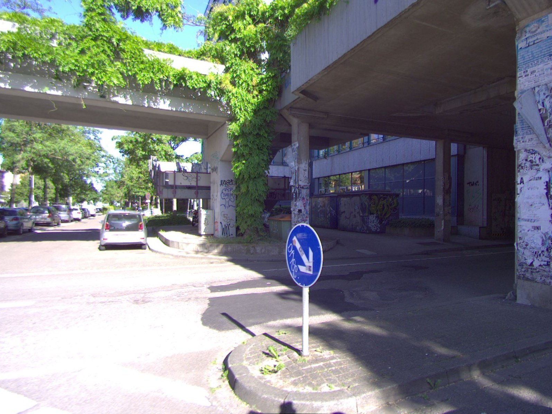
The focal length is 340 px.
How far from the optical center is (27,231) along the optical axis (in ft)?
68.2

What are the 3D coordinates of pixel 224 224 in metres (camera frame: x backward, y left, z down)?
(-13.93, 2.07, 0.66)

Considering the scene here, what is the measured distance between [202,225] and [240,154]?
13.4 feet

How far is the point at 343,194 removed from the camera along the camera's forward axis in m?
19.4

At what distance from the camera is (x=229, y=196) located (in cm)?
1416

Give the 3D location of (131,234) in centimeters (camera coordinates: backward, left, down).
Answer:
(-1317, 543, 99)

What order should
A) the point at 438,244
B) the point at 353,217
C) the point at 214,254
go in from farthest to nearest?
the point at 353,217, the point at 438,244, the point at 214,254

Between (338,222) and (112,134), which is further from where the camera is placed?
(112,134)

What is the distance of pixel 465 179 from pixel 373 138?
8321 millimetres

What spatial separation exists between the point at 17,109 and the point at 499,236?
2164 cm

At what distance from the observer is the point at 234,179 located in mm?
12123

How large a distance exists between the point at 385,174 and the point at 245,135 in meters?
14.0

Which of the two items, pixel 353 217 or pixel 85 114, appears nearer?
pixel 85 114

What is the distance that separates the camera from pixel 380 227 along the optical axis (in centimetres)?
1775

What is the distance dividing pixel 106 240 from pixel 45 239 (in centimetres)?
563

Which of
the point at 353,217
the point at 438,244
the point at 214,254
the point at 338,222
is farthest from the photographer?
the point at 338,222

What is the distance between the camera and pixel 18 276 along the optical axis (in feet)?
25.4

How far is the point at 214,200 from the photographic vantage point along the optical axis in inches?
570

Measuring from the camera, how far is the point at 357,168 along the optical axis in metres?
25.8

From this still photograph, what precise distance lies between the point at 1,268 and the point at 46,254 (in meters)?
2.65

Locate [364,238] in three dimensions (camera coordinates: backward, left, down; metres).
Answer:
(-14.90, -3.94, 1.34)

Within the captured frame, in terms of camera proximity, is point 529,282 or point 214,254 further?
point 214,254

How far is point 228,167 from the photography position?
46.3ft
